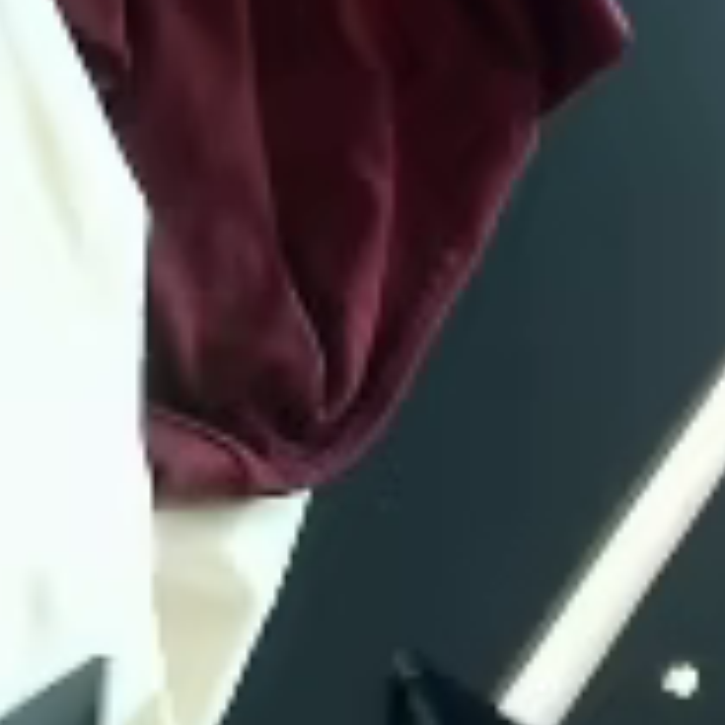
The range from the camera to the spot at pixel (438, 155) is 43.4 centimeters.
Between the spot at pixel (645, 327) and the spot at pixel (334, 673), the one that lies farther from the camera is the spot at pixel (645, 327).
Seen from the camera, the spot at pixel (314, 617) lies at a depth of 43.8 centimeters.
